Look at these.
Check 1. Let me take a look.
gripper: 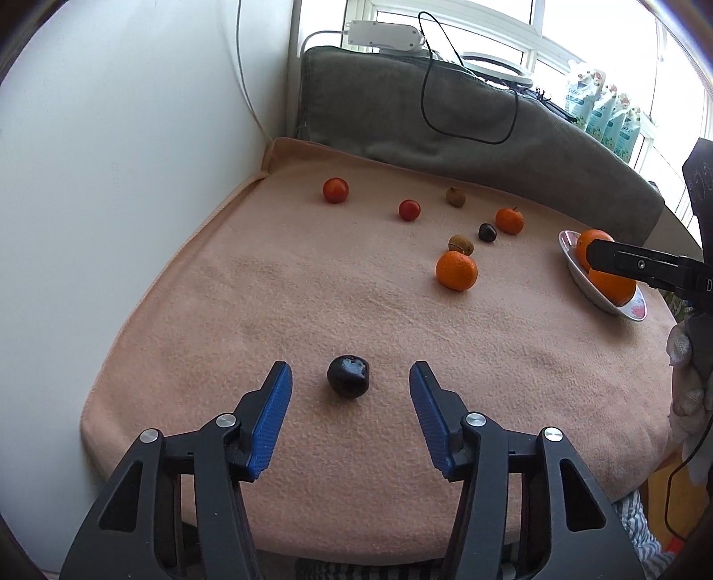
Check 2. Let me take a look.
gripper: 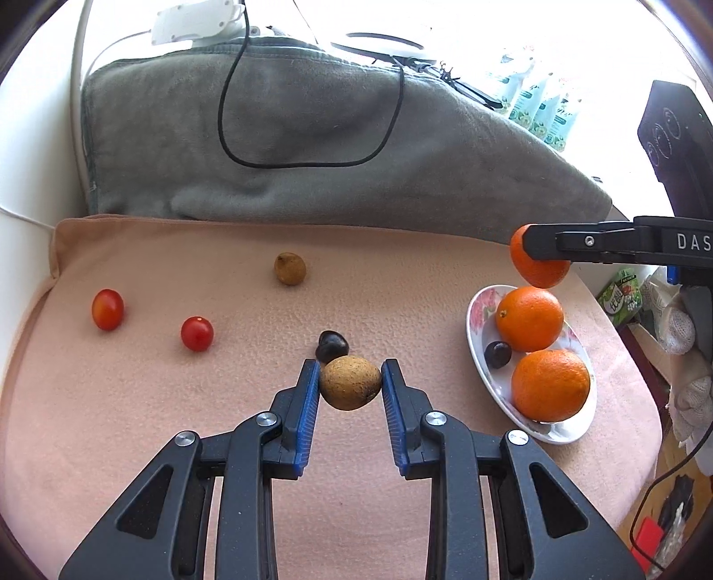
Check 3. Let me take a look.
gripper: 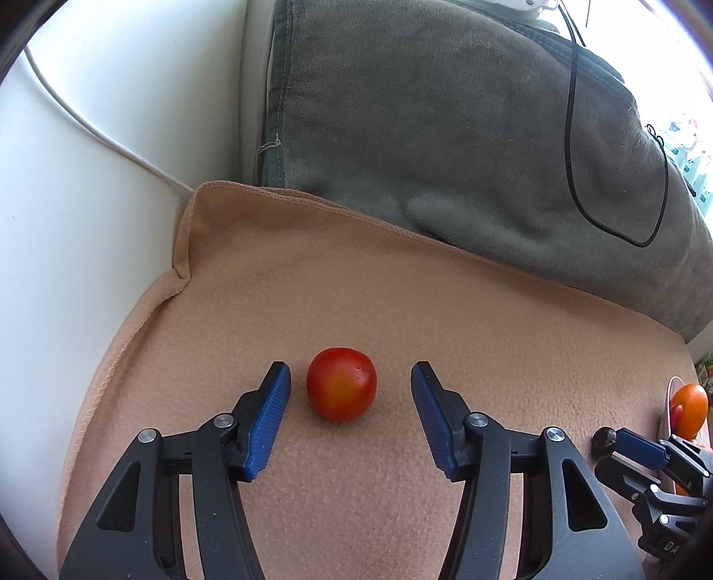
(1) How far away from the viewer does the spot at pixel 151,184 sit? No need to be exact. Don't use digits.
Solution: One hundred five millimetres
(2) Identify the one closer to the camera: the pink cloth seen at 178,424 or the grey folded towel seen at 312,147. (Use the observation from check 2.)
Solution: The pink cloth
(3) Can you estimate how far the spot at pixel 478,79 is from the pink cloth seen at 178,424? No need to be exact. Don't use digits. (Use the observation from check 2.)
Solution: Six hundred seventy-three millimetres
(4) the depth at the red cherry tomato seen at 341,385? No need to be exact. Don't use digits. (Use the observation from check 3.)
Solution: One hundred two millimetres
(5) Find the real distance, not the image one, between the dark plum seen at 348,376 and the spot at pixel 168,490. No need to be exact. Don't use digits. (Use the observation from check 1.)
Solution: One hundred six millimetres
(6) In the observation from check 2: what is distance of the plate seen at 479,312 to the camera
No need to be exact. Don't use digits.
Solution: Two hundred thirty-eight millimetres
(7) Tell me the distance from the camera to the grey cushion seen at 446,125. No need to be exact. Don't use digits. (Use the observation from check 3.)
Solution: One hundred forty-five millimetres
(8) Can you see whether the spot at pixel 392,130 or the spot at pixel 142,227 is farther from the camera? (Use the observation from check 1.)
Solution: The spot at pixel 392,130
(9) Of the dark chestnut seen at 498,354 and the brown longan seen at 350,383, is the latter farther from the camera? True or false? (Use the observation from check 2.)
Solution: False
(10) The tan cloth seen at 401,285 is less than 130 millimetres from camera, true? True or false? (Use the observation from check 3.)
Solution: False
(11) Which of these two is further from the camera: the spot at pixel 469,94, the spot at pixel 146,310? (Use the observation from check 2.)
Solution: The spot at pixel 469,94
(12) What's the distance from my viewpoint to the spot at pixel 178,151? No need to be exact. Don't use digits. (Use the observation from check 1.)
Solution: One hundred seventy-three millimetres
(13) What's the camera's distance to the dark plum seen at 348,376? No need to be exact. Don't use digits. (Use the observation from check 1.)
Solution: One hundred forty-three millimetres
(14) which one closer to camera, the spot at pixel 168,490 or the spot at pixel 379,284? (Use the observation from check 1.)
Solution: The spot at pixel 168,490
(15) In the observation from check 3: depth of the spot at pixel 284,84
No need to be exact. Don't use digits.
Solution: One hundred thirty-seven millimetres
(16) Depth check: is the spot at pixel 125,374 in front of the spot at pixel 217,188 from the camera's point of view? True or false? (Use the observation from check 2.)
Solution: True
